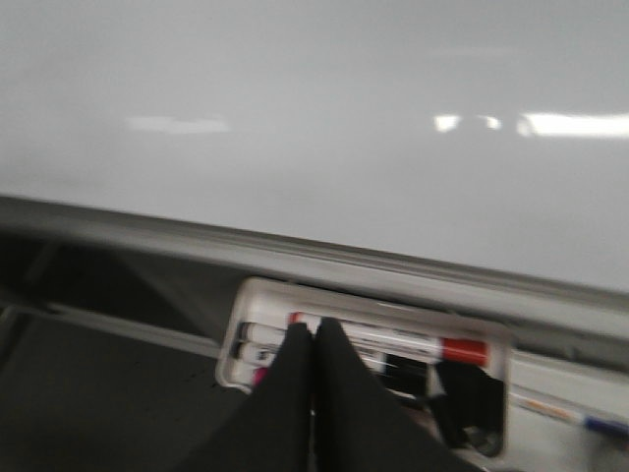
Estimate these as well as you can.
### the marker tray @ column 246, row 316 vs the ledge @ column 294, row 257, which is further away
1: the ledge
2: the marker tray
2: the marker tray

### Depth estimate for point column 184, row 384, please.
1: 59 cm
2: 109 cm
2: 109 cm

### Tell me the distance between the ledge @ column 294, row 257 and the marker tray @ column 246, row 316.
1: 17 cm
2: 44 cm
3: 27 cm
4: 70 cm
1: 17 cm

### How much distance lies between point column 184, row 384 and point column 278, row 181, point to point?
1: 188 cm
2: 100 cm
2: 100 cm

### Along the viewing direction, how far away is point column 237, row 327?
1: 10 cm
2: 37 cm
3: 19 cm
4: 5 cm
2: 37 cm

